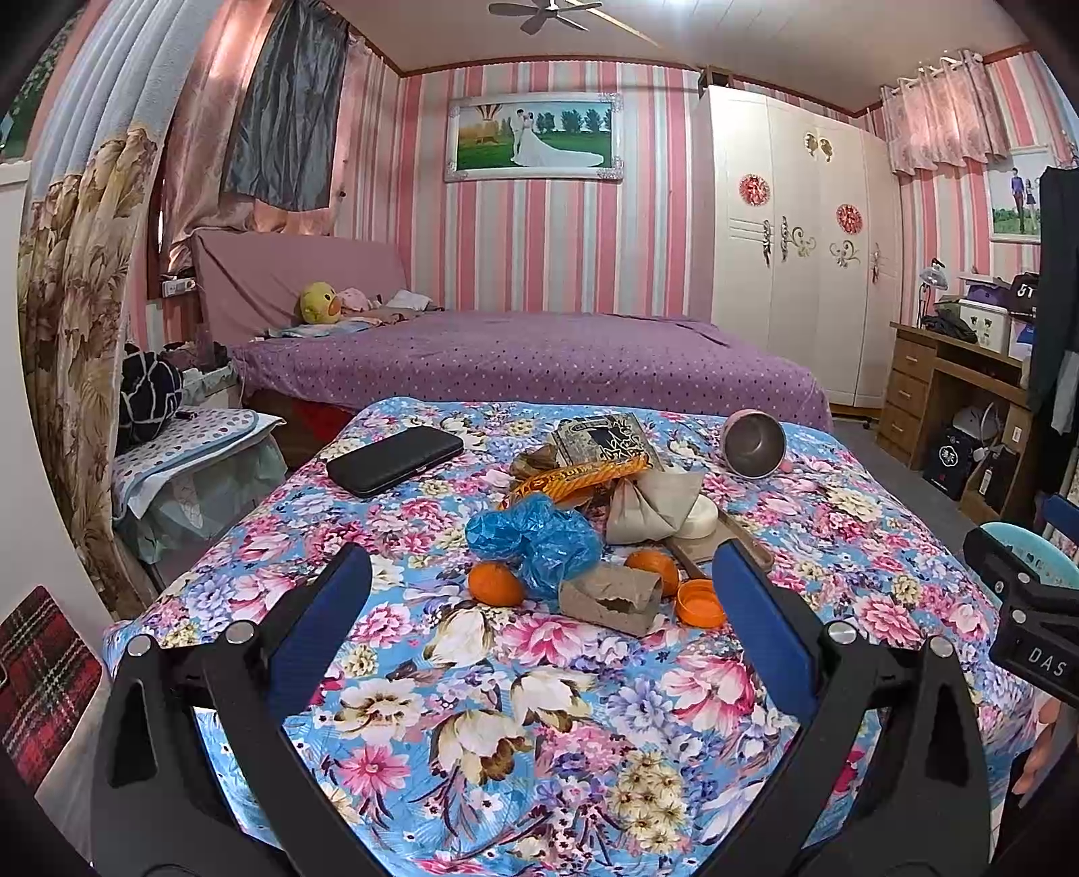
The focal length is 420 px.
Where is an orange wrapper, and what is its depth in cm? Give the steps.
Pixel: (564, 482)
Endpoints: (505, 498), (648, 462)
Size in pixels = √((648 - 505)² + (498 - 462)²) = 147 px
Physical size ≈ 13.2 cm
Depth = focal length × physical size / size in pixels = 420 × 13.2 / 147 = 37.7 cm
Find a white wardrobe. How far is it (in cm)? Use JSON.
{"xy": [796, 193], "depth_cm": 196.0}
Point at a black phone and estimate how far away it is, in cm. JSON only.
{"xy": [369, 470], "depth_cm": 40.6}
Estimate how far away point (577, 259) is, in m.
2.864
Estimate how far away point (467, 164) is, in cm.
266.7
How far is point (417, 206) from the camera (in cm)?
282.0
